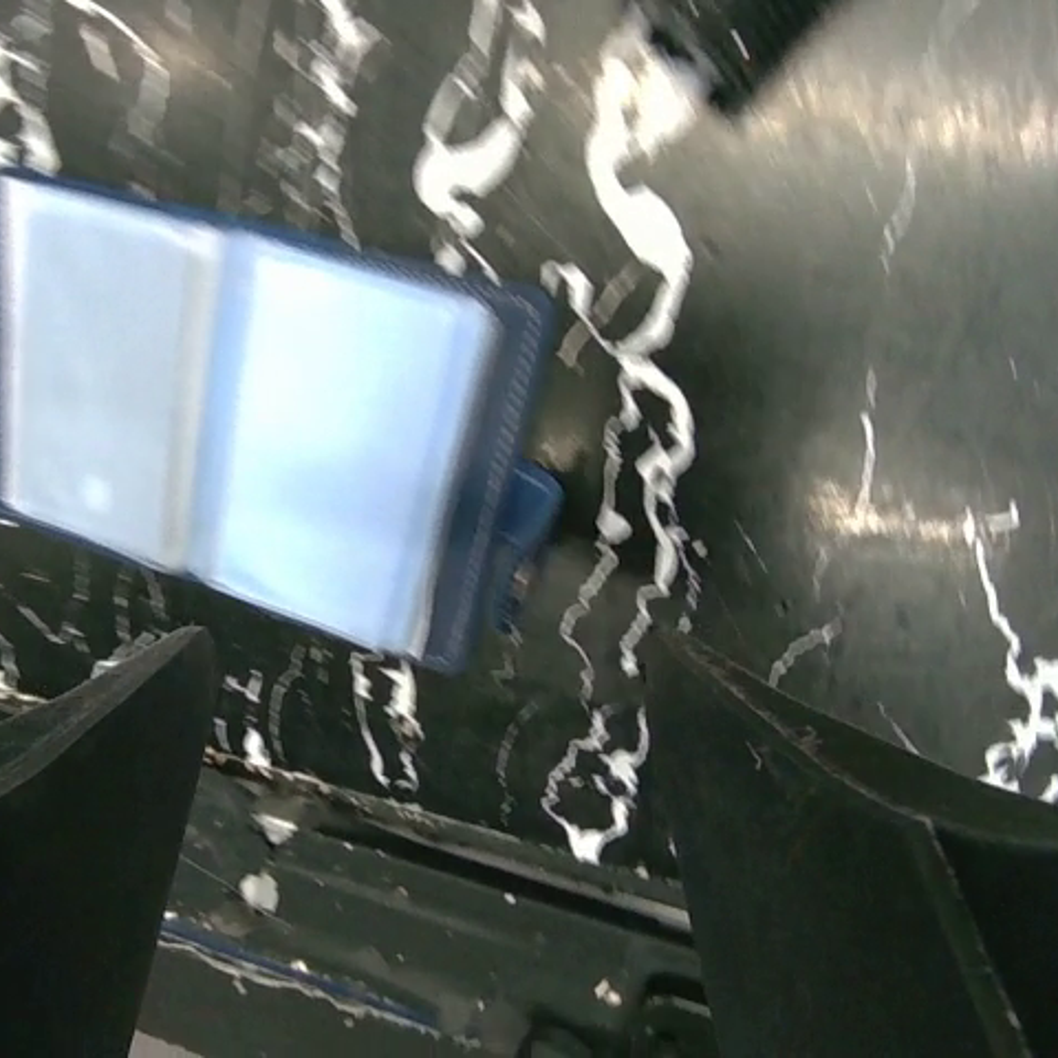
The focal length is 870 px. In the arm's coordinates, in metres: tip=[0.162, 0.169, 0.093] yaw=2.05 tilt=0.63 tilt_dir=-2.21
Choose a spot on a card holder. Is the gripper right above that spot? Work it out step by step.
Card holder: pixel (274, 417)
Spot straight below the gripper: (525, 522)
Gap right in the image ≈ -0.063 m
Gap up in the image ≈ 0.027 m
Image right, in the arm's axes = (cos(yaw), sin(yaw)) = (cos(2.05), sin(2.05)) = (-0.461, 0.887)
Image up, in the arm's axes = (-sin(yaw), cos(yaw)) = (-0.887, -0.461)
Move = gap right × image right + gap up × image up = -0.063 × (-0.461, 0.887) + 0.027 × (-0.887, -0.461) = (0.005, -0.068) m
Target = tip + move = (0.162, 0.169) + (0.005, -0.068) = (0.167, 0.101) m
Distance to move = √(0.005² + (-0.068)²) = 0.068 m
Lined up (within 0.02 m)? 0.068 ≥ 0.02, so no
